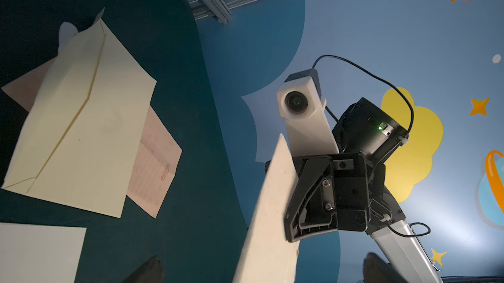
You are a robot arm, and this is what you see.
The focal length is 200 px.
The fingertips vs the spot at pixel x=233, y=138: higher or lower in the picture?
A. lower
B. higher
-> A
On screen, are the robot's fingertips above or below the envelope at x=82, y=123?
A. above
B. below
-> B
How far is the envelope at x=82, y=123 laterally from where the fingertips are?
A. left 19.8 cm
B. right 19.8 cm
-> A
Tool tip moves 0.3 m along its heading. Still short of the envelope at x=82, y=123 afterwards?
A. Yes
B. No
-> B
